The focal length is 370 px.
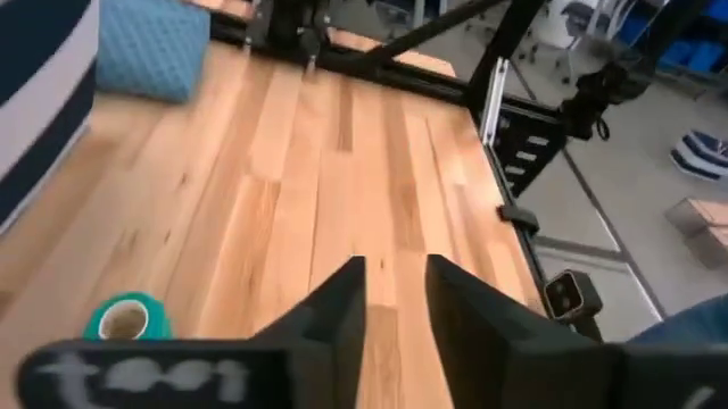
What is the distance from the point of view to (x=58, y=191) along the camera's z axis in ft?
1.136

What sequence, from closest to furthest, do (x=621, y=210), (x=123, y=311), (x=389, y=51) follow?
1. (x=123, y=311)
2. (x=389, y=51)
3. (x=621, y=210)

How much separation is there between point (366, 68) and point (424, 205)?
30.9 cm

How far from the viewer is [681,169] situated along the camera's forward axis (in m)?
3.205

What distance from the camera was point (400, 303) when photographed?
37.7cm

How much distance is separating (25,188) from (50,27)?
0.140 metres

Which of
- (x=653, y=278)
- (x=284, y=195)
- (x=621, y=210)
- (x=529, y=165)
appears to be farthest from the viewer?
(x=621, y=210)

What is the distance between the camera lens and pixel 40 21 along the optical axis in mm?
225

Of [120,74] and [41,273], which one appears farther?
[120,74]

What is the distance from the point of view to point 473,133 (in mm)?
663

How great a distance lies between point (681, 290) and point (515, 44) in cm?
221.9

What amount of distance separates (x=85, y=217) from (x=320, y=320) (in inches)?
14.52

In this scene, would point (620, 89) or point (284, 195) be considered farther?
point (620, 89)

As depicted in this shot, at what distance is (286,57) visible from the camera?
0.625 metres

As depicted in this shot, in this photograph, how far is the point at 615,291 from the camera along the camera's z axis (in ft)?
6.199

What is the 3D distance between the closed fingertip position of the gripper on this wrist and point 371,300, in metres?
0.270

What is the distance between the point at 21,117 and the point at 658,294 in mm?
2547

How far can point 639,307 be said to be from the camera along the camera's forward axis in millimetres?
1861

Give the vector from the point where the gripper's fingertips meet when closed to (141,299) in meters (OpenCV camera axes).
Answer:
(-0.166, 0.044, 0.144)

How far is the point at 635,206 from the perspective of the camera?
8.336 ft

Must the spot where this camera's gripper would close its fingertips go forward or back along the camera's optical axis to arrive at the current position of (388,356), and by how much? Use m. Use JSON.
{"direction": "forward", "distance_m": 0.226}

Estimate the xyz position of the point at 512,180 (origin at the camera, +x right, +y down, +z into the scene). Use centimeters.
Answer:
(33.7, -6.6, 84.9)

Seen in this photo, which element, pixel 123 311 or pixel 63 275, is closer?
pixel 123 311

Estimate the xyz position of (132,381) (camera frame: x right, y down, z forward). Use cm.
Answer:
(-2.3, 1.7, 3.5)

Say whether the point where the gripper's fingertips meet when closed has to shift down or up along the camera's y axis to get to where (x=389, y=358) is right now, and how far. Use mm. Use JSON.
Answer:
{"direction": "down", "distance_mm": 118}

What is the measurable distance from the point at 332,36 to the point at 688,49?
550.0 centimetres

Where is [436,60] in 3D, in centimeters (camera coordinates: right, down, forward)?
(15.8, -33.5, 83.3)
